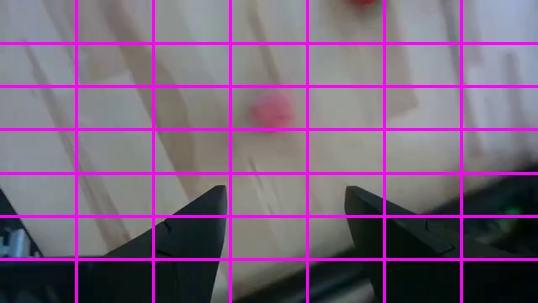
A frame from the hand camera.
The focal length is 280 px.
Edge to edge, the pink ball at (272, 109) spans 3.1 centimetres.
